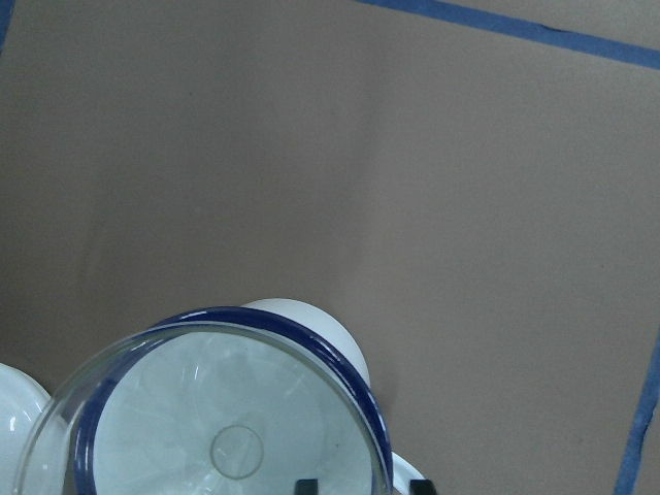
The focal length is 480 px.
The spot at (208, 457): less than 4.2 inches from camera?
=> No.
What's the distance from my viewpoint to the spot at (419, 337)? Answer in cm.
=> About 25.9 centimetres from the camera.
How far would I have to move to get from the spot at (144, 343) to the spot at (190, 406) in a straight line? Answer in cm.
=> That's roughly 3.2 centimetres.
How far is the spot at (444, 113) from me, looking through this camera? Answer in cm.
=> Its depth is about 25.7 centimetres.
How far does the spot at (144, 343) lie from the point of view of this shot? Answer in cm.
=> Approximately 18.3 centimetres.
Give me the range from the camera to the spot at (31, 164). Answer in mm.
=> That's 275 millimetres.
